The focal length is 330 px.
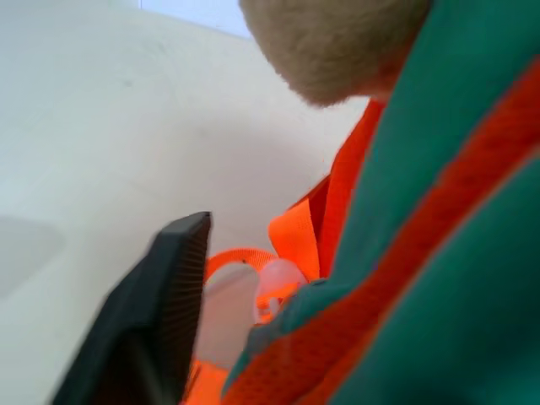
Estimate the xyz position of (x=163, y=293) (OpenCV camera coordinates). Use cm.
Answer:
(-2.0, 1.7, 6.4)

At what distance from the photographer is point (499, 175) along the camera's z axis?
0.050m

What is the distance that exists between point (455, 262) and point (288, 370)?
0.123 feet

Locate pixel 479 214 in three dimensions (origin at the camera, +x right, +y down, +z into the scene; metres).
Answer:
(0.032, 0.002, 0.049)

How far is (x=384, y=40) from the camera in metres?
0.064

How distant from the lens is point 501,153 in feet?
0.165

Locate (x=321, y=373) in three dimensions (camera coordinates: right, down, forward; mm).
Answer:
(11, 33, 63)

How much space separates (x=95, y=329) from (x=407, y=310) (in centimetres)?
5.7

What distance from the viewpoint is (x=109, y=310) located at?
66 millimetres

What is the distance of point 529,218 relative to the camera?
0.046 m

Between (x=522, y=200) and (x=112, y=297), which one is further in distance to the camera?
(x=112, y=297)

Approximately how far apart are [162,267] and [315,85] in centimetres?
5.1

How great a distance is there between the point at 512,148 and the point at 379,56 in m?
0.030

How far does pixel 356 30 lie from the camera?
0.211 feet

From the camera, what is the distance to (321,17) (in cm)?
6.5

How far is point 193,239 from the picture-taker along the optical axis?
0.081m

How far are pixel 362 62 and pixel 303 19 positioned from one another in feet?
0.048

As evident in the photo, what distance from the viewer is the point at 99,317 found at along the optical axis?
0.066m
